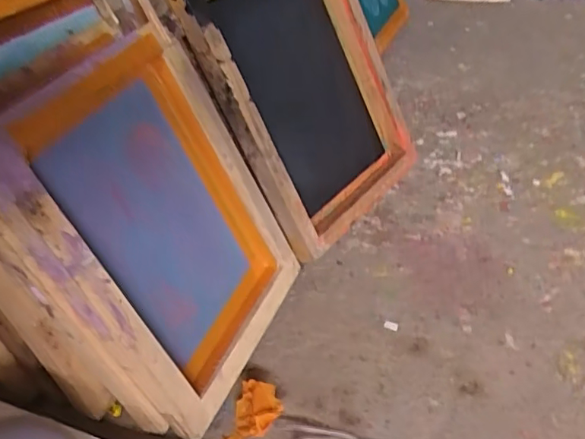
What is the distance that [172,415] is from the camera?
0.621 metres

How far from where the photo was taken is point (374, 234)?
939mm

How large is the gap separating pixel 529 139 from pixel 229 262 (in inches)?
28.04

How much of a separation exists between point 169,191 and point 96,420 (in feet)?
0.978

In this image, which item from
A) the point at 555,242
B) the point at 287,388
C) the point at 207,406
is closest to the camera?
the point at 207,406

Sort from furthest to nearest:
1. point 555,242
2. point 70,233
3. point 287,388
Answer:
point 555,242 → point 287,388 → point 70,233

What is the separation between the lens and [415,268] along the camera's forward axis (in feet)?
2.869

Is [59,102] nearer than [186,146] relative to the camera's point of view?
Yes

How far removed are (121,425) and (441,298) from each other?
0.481m

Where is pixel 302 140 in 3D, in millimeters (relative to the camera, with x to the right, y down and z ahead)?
(20, -161, 1139)

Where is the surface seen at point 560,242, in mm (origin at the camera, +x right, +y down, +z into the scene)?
(432, 38, 920)

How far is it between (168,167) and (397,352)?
392 millimetres

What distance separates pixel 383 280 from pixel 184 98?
0.401 m

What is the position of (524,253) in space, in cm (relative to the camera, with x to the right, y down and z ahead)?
(36.7, 5.4, 89.8)

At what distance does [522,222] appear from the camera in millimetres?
943

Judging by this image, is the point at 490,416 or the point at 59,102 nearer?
the point at 59,102

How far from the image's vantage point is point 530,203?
39.21 inches

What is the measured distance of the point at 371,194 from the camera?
95.4 centimetres

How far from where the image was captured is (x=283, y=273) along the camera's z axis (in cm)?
78.5

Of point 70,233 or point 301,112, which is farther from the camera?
point 301,112

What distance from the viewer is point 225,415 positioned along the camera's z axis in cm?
66.5

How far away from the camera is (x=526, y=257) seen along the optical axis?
891mm

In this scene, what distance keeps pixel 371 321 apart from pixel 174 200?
328mm
